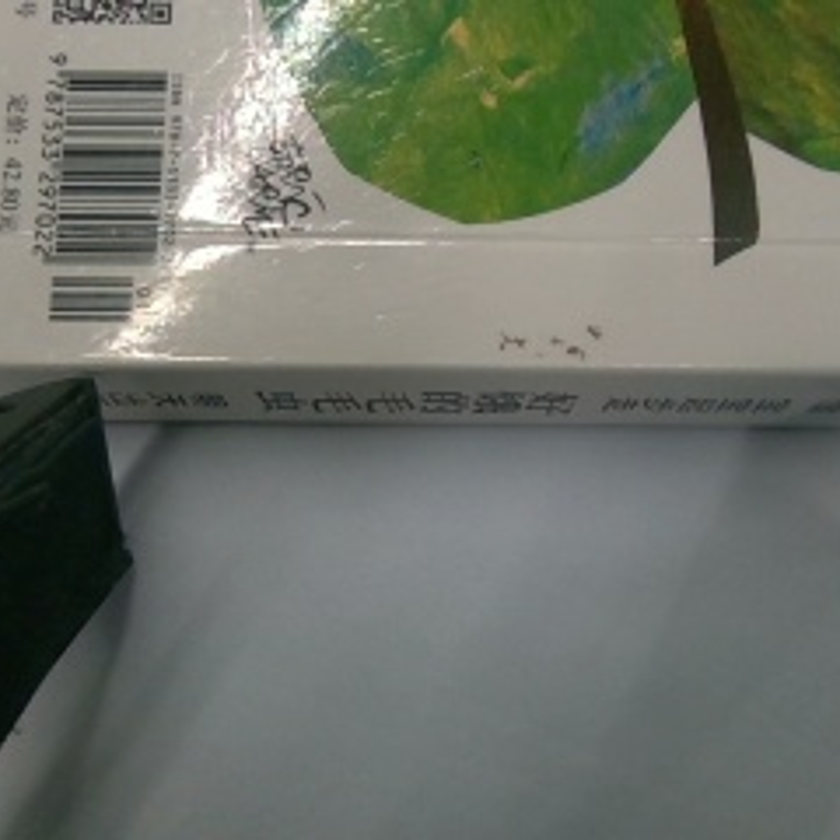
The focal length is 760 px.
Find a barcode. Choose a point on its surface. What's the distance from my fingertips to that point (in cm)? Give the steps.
Where the fingertips would meet: at (509, 463), depth ≈ 11.2 cm
Barcode: at (110, 166), depth ≈ 8.9 cm
Forward = object depth - fingertip depth = 8.9 - 11.2 = -2.3 cm
Right of the fingertips ≈ -4.9 cm
Down from the fingertips ≈ -3.6 cm
Total distance = √(forward² + right² + down²) = √((-2.3)² + (-4.9)² + (-3.6)²) = 6.5 cm
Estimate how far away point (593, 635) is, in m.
0.088
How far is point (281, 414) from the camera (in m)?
0.096
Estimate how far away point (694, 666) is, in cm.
8.7
